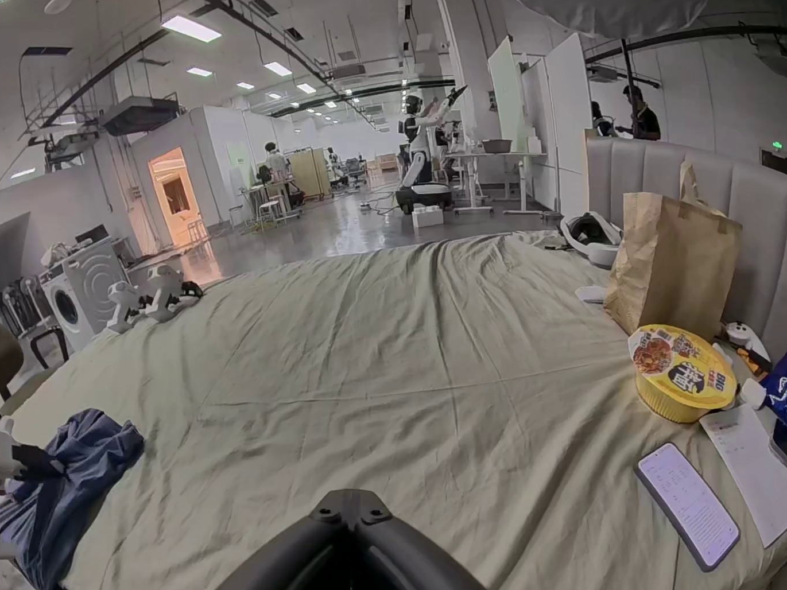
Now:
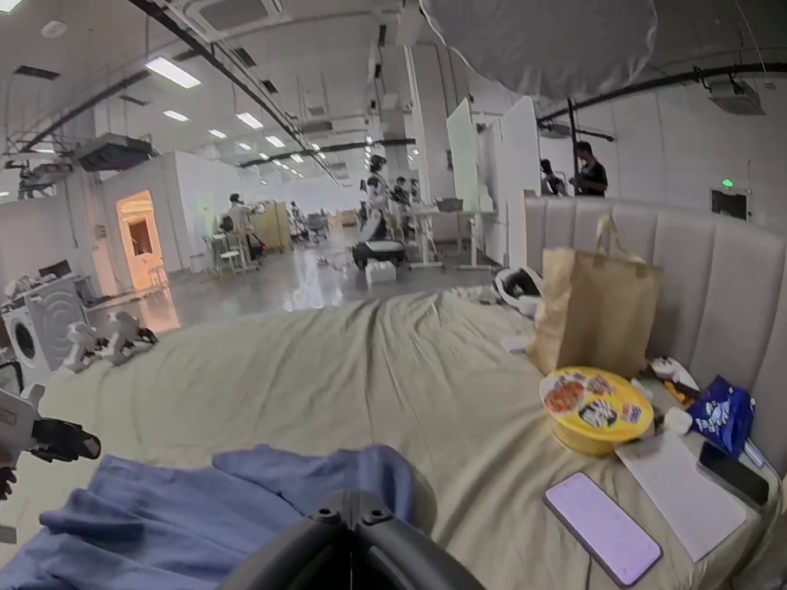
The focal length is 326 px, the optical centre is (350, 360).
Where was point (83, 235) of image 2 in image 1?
[117, 198]
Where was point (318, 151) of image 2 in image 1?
[352, 96]
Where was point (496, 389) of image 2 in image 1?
[577, 342]
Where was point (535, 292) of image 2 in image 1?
[605, 240]
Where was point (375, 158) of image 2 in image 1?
[412, 100]
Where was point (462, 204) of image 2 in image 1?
[511, 145]
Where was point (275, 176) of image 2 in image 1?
[309, 124]
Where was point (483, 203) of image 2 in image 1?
[531, 145]
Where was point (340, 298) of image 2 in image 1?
[383, 244]
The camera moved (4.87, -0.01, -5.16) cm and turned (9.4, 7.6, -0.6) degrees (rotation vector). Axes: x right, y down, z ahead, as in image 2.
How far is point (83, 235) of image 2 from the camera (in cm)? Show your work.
In image 1: (117, 198)
Lens distortion: too large to triangulate
Depth by eye ~ 555.3 cm
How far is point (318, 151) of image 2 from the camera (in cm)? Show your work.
In image 1: (352, 96)
Lens distortion: too large to triangulate
Depth by eye ~ 655.7 cm
